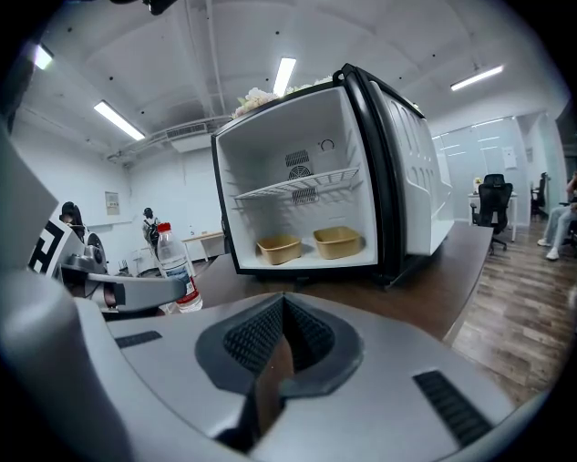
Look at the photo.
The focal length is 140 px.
Operator: If you stretched a string from the point at (190,154) straight to the bottle at (177,266), how long would it be? In meters, please. Roughly is fine. Answer in JSON.
Robot: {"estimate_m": 4.1}
Operator: Estimate, in the real 3D scene, the distance from the point at (196,192) to the point at (211,198). In meters, please. Roughly is fine. Answer in JSON.
Robot: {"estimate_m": 0.5}
Operator: The point at (200,248) is how far from the point at (367,235)? In meters, please. Roughly is fine. Answer in JSON.
Robot: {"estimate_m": 3.8}
